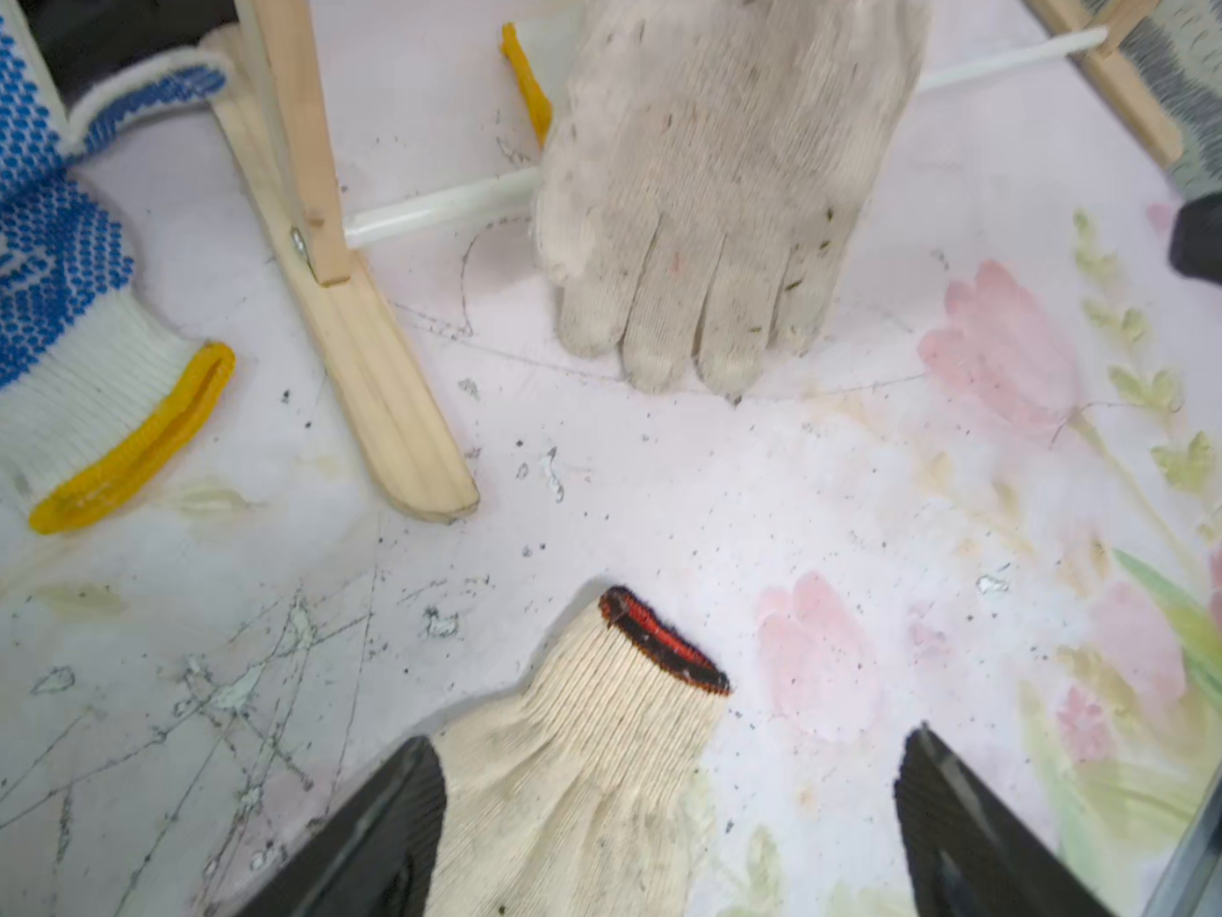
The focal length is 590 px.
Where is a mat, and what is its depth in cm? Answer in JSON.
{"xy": [842, 514], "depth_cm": 27.7}
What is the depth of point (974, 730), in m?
0.26
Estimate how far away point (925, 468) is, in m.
0.30
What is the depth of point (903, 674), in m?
0.26
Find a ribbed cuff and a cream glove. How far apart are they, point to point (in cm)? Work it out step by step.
Ribbed cuff: at (643, 677), depth ≈ 22.5 cm
Cream glove: at (570, 796), depth ≈ 20.9 cm
Gap in the image plane ≈ 4.2 cm
Depth gap = 22.5 − 20.9 = 1.6 cm
Total distance = √(gap in the image plane² + depth gap²) = √(4.2² + 1.6²) = 4.5 cm
